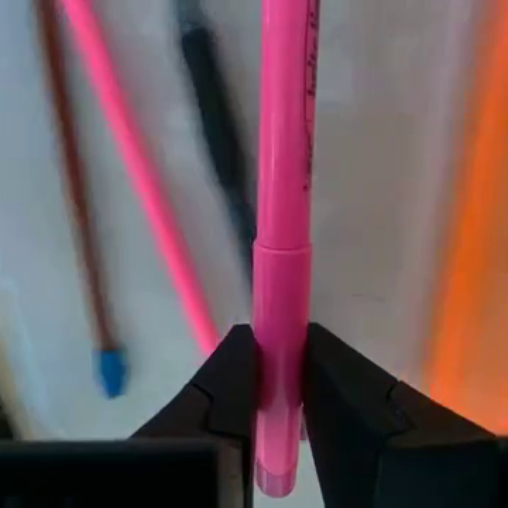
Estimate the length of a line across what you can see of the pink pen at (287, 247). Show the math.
True span ≈ 1.0 cm
Edges: (254, 247), (309, 248)
Span in the image = √((309 - 254)² + (248 - 247)²) = 55 px
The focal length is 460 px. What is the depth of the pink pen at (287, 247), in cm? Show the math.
Depth = focal length · true span / span in the image = 460 · 1.0 / 55 = 8.4 cm
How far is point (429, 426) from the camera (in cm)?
6.0
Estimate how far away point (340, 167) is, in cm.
11.9
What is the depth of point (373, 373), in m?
0.078
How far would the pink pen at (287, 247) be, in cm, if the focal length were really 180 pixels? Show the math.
Depth = focal length · true span / span in the image = 180 · 1.0 / 55 = 3.3 cm
